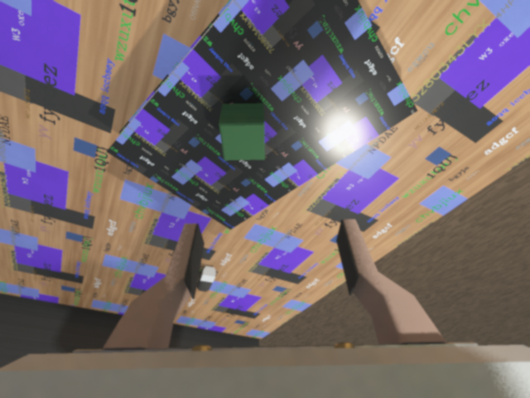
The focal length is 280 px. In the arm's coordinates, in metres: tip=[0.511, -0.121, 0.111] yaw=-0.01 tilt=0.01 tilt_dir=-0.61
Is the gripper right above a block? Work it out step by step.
Block: pixel (243, 131)
Where the gripper would land: (264, 107)
Gap right in the image ≈ -0.015 m
Gap up in the image ≈ -0.001 m
Image right, in the arm's axes = (cos(yaw), sin(yaw)) = (cos(-0.01), sin(-0.01)) = (1.000, -0.010)
Image up, in the arm's axes = (-sin(yaw), cos(yaw)) = (0.010, 1.000)
Move = gap right * image right + gap up * image up = -0.015 * (1.000, -0.010) + (-0.001) * (0.010, 1.000) = (-0.015, -0.001) m
New position = tip + move = (0.511, -0.121) + (-0.015, -0.001) = (0.496, -0.122) m
Length of the move = sqrt((-0.015)^2 + (-0.001)^2) = 0.015 m
Lined up (within 0.02 m)? 0.015 < 0.02, so yes
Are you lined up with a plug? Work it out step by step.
Plug: pixel (206, 279)
Where the gripper would land: (264, 107)
Gap right in the image ≈ -0.091 m
Gap up in the image ≈ -0.265 m
Image right, in the arm's axes = (cos(yaw), sin(yaw)) = (cos(-0.01), sin(-0.01)) = (1.000, -0.010)
Image up, in the arm's axes = (-sin(yaw), cos(yaw)) = (0.010, 1.000)
Move = gap right * image right + gap up * image up = -0.091 * (1.000, -0.010) + (-0.265) * (0.010, 1.000) = (-0.094, -0.264) m
New position = tip + move = (0.511, -0.121) + (-0.094, -0.264) = (0.417, -0.385) m
Length of the move = sqrt((-0.094)^2 + (-0.264)^2) = 0.280 m
Lined up (within 0.02 m)? 0.280 >= 0.02, so no
